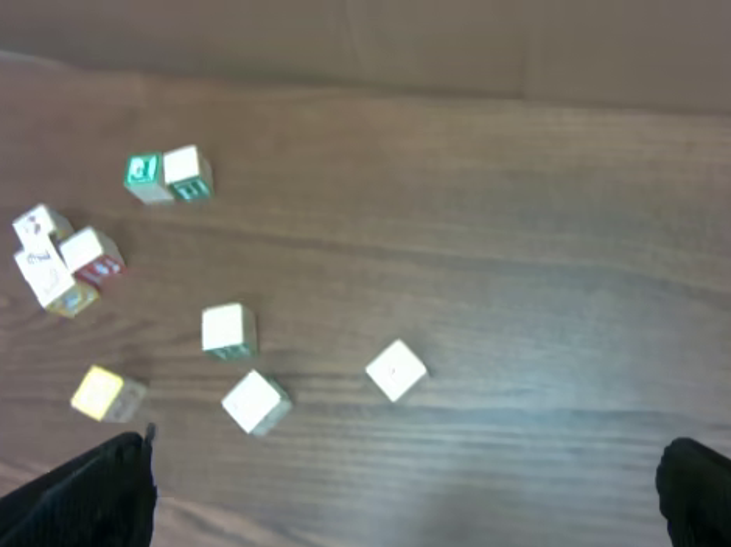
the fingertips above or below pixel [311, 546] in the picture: above
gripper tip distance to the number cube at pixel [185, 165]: 40.4 cm
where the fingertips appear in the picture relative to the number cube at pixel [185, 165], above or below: below
